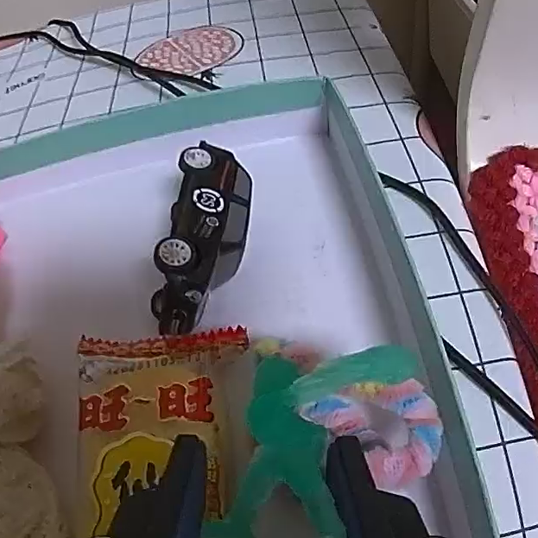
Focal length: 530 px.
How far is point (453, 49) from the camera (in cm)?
35.4
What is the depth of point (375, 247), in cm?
18.6
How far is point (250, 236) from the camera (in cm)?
20.5
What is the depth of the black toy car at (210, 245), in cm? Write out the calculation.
True span ≈ 2.5 cm
Endpoints: (170, 234), (242, 254)
Span in the image = √((242 − 170)² + (254 − 234)²) = 75 px
Depth = focal length × true span ÷ span in the image = 530 × 2.5 ÷ 75 = 17.7 cm
